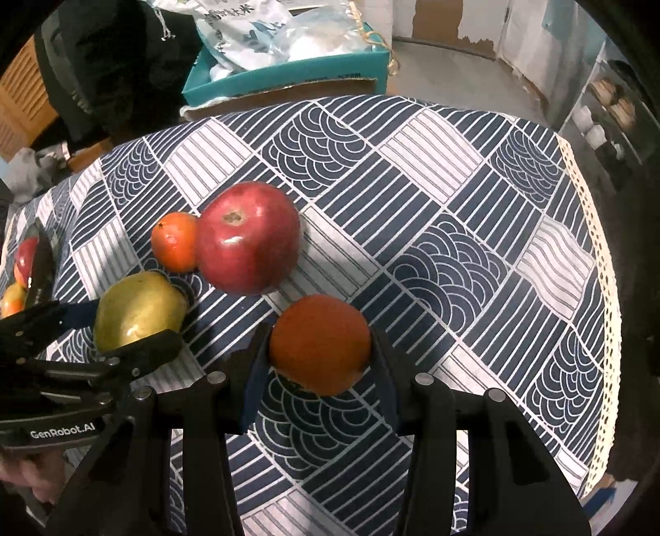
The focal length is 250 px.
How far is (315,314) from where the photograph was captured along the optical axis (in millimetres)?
103

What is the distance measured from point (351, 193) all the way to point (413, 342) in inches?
4.62

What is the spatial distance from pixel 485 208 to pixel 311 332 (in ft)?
0.571

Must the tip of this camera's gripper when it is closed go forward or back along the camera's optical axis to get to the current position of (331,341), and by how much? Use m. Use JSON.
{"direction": "back", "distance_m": 0.033}

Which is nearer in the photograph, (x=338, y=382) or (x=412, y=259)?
(x=338, y=382)

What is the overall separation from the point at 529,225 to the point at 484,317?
3.71 inches

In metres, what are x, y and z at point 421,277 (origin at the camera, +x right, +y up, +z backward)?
(0.070, -0.007, -0.166)

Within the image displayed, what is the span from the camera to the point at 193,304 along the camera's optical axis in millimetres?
177

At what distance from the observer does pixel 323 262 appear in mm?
178

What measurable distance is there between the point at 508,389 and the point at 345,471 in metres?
0.124

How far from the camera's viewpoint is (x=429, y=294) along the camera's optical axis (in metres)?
0.160

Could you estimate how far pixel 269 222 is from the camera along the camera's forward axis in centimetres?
13.2

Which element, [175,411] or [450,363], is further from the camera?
[450,363]

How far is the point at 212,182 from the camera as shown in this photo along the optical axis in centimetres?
20.6

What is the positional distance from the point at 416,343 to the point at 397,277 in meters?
0.047

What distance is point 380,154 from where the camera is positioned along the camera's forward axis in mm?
192

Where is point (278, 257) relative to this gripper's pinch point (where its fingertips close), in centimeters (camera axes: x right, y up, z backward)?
(-2.3, 4.2, -1.0)

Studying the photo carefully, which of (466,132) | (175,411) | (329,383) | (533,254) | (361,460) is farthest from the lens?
(466,132)

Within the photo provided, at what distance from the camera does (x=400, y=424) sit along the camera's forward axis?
0.062m

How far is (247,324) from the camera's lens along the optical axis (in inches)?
6.67

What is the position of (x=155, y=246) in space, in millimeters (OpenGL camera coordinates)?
(-117, 15, -155)

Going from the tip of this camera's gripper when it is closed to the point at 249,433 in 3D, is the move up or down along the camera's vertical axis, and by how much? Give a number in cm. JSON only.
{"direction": "down", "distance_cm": 7.4}

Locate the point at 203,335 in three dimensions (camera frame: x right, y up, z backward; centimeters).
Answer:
(-8.5, -5.0, -16.8)

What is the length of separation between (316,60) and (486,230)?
13.21 inches

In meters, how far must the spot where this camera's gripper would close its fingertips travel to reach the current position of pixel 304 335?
0.034

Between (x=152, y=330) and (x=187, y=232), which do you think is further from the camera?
(x=187, y=232)

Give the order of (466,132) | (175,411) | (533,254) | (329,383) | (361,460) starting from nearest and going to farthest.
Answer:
1. (175,411)
2. (329,383)
3. (361,460)
4. (533,254)
5. (466,132)
